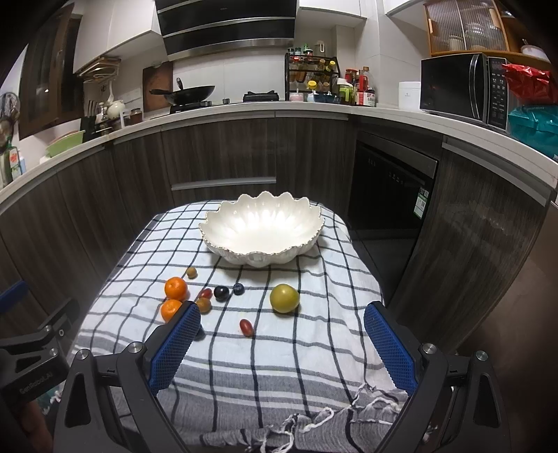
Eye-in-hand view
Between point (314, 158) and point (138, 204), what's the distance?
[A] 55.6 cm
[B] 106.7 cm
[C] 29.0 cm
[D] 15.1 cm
[B]
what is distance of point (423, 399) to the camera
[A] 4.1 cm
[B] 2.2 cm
[A]
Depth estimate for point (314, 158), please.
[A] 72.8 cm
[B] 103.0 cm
[B]
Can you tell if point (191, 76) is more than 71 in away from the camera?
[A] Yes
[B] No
[B]
